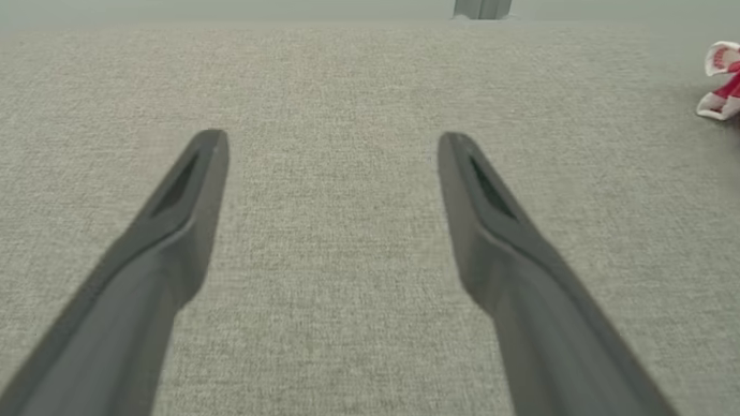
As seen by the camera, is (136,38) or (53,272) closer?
(53,272)

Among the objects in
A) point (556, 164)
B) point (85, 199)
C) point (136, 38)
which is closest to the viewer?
point (85, 199)

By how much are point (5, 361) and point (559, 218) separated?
0.727 ft

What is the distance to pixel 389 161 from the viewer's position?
0.26m

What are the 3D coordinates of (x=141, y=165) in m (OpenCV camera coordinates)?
(-0.112, -0.020, 0.247)

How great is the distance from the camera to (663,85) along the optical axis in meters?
0.32

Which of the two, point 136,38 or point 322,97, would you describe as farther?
point 136,38

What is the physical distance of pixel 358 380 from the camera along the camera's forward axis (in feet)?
0.60

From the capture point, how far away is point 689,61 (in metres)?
0.35

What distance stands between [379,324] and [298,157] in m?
0.10

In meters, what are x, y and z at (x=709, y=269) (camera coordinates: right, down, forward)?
(0.132, 0.023, 0.223)

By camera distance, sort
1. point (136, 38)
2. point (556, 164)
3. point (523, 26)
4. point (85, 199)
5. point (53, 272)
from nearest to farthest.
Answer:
point (53, 272), point (85, 199), point (556, 164), point (136, 38), point (523, 26)

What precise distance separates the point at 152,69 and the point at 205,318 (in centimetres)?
19.7

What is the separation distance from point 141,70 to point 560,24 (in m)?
0.31

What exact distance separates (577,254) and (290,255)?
11.5 centimetres

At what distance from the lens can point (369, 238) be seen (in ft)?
0.73

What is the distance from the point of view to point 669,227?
237 mm

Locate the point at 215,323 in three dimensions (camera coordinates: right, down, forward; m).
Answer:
(-0.056, 0.041, 0.193)

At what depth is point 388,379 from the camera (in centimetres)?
18.5

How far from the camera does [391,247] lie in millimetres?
220

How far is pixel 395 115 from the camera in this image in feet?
0.94

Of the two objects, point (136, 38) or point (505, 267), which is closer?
point (505, 267)
